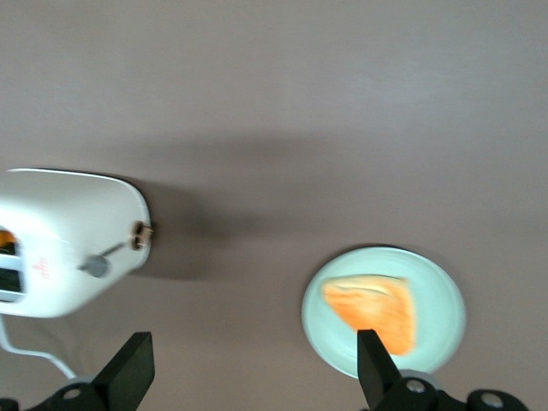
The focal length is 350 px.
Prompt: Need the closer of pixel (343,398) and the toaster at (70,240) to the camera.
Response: the toaster at (70,240)

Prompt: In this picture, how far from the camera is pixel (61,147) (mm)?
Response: 490 mm

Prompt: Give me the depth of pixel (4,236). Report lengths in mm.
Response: 356 mm

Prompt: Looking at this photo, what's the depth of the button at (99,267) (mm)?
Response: 355 mm

